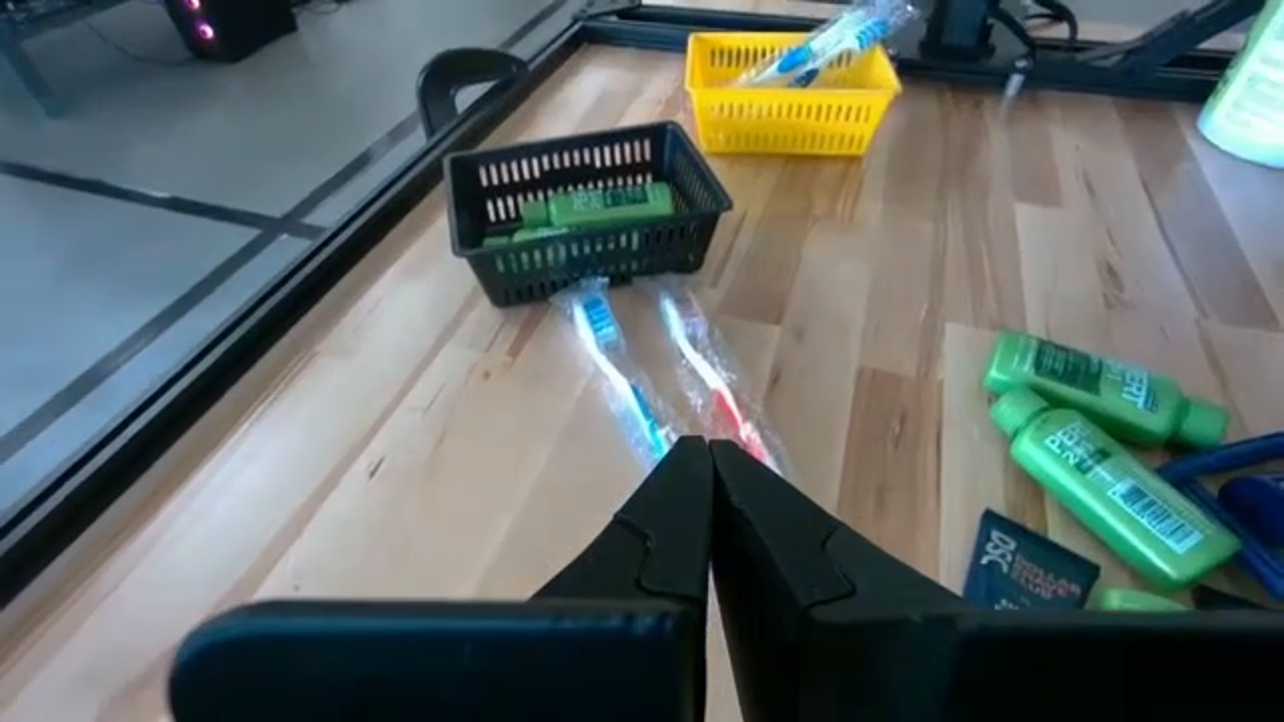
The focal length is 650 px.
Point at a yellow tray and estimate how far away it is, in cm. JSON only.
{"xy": [817, 121], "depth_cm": 47.8}
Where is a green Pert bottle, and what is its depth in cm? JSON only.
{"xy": [1174, 544], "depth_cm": 24.3}
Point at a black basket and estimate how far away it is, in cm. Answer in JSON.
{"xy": [502, 179], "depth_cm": 42.9}
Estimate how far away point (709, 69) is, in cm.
55.2
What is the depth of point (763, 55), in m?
0.546
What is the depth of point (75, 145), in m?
2.533
